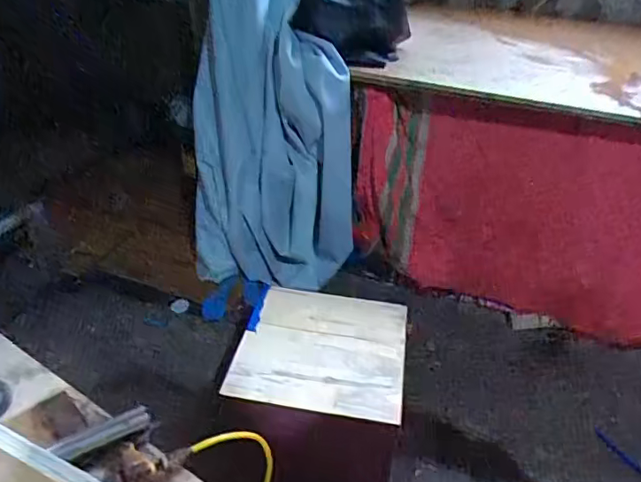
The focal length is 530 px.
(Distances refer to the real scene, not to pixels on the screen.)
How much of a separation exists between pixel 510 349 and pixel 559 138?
790 mm

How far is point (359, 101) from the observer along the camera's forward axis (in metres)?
1.939

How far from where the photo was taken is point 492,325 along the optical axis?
6.452 feet

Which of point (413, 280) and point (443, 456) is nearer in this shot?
point (443, 456)

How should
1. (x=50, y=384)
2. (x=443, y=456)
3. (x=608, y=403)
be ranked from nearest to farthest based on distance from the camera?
(x=50, y=384) < (x=443, y=456) < (x=608, y=403)

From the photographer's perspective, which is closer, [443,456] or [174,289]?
[443,456]

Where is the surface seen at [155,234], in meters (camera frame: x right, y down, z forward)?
(-0.690, -0.028, 2.227)

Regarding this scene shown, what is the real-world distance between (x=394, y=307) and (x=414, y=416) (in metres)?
0.396

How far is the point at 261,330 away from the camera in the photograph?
141.0 cm

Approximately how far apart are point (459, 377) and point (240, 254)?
973 millimetres

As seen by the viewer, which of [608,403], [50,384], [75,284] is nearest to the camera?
[50,384]

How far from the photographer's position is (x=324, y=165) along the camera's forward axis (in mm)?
2074

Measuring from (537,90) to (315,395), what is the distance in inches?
51.61

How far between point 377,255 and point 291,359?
94.8 cm

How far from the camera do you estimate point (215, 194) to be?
2.115 meters

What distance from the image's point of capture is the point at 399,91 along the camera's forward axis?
1908 millimetres

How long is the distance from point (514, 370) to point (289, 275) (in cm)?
94.3

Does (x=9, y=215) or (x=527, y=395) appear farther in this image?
(x=9, y=215)

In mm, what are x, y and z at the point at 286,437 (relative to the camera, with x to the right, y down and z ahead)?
(-105, 603, 1639)

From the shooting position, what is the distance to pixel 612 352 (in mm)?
1929

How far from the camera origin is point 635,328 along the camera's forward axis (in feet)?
6.237

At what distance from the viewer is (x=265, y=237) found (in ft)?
7.033

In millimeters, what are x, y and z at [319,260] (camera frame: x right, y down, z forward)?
(-5, 78, 2191)
